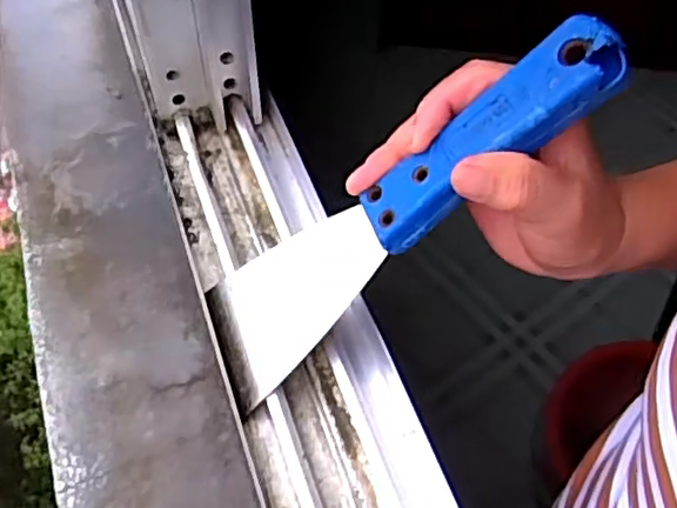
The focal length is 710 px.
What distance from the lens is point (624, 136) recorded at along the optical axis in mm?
1732

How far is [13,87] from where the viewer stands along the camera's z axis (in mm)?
467

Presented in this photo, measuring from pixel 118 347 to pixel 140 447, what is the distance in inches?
2.23

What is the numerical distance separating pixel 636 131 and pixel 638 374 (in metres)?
0.879

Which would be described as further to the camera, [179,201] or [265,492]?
[179,201]

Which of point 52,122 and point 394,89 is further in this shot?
point 394,89

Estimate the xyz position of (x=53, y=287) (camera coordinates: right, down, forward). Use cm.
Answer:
(-15.3, 1.8, 38.0)

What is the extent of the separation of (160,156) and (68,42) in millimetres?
142

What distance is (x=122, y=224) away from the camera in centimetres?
40.4

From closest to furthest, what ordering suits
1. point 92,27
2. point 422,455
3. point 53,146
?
1. point 422,455
2. point 53,146
3. point 92,27

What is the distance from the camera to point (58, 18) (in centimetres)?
51.3

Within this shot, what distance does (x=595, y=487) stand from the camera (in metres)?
0.332

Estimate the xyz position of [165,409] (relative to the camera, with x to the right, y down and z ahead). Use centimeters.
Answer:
(-8.3, 7.4, 33.7)

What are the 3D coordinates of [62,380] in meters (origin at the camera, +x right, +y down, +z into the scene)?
(-0.136, 0.063, 0.350)

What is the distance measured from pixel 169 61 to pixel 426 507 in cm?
27.4

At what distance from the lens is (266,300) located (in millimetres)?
344

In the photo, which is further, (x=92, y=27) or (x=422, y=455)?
(x=92, y=27)

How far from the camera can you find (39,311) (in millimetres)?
375

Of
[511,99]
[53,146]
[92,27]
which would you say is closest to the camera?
[511,99]

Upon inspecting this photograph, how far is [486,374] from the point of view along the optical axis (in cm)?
145.1

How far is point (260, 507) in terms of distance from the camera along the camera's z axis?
30.8 cm

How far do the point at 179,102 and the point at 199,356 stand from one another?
16.1cm

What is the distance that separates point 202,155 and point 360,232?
15.6 centimetres
